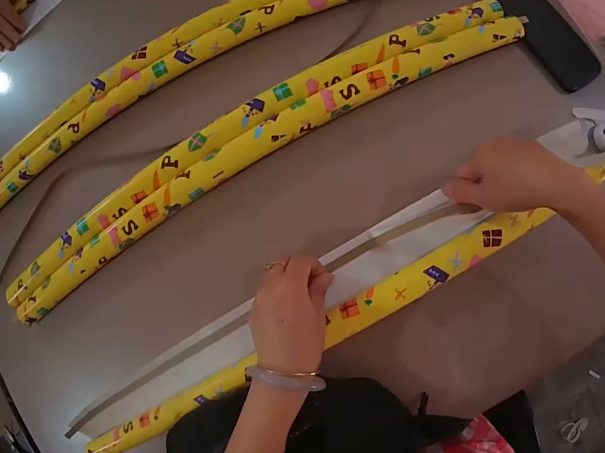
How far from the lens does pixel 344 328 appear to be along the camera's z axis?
348 millimetres

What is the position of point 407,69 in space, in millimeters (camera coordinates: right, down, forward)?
(100, -161, 359)

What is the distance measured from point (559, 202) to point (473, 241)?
0.104m

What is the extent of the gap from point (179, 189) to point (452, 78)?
30.0cm

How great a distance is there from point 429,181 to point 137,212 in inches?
11.69

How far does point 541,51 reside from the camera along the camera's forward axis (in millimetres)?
359

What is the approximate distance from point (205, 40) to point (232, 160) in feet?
0.482

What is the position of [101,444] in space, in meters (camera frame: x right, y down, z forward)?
(-0.256, 0.252, 0.376)

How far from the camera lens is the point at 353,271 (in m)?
0.383

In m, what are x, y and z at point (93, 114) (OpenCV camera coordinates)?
(-0.249, -0.140, 0.402)

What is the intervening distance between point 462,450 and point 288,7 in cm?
56.1

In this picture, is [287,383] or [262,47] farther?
[262,47]

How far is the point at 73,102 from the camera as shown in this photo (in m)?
0.407

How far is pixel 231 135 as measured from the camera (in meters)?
0.373

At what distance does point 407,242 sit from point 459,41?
0.224 metres

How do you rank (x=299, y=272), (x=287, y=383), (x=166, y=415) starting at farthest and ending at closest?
(x=166, y=415) > (x=299, y=272) > (x=287, y=383)

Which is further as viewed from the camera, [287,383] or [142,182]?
[142,182]

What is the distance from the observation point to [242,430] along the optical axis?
11.13 inches

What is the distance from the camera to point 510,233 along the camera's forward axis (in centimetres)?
33.0

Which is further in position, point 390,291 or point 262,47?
point 262,47

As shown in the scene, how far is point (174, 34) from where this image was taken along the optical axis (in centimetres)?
40.0

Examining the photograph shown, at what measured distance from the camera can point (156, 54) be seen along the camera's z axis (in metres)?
0.397

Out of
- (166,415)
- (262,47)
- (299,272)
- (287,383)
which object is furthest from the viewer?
(262,47)
